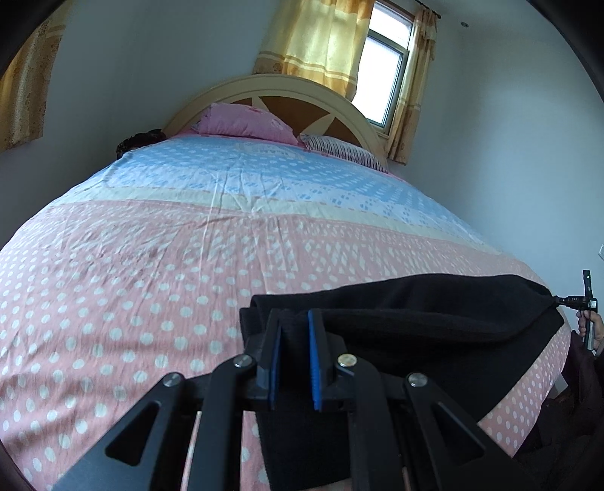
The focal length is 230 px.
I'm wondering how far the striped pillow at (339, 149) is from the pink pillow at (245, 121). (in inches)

26.9 in

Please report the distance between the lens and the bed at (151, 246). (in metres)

0.211 m

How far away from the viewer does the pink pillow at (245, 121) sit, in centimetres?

115.3 cm

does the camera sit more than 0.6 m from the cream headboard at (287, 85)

yep

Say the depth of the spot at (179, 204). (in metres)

0.309 m

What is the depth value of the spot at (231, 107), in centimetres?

114.7 cm

